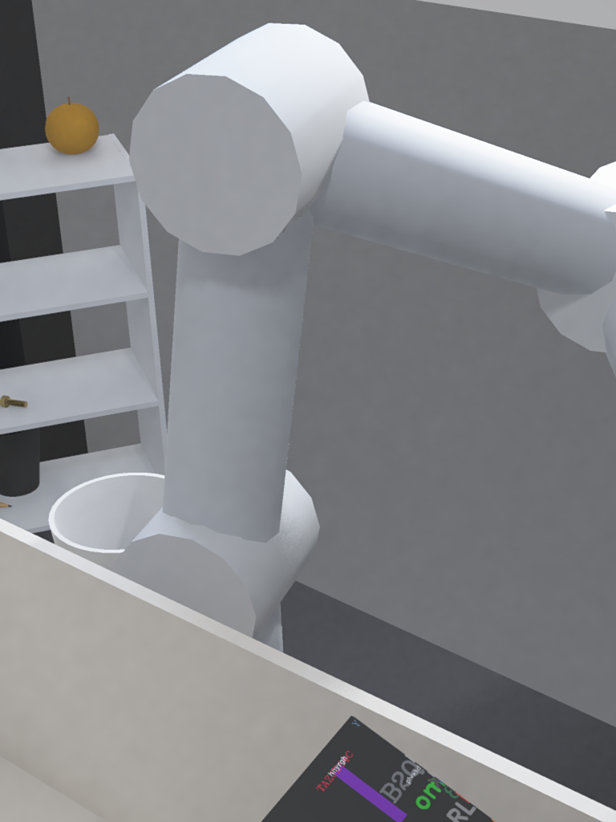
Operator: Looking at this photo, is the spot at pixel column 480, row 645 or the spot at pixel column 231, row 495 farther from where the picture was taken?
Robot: Farther: the spot at pixel column 480, row 645
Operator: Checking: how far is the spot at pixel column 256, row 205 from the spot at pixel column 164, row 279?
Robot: Close to 277.7 cm.
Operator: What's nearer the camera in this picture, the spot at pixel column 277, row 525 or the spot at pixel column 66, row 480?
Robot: The spot at pixel column 277, row 525 is closest.
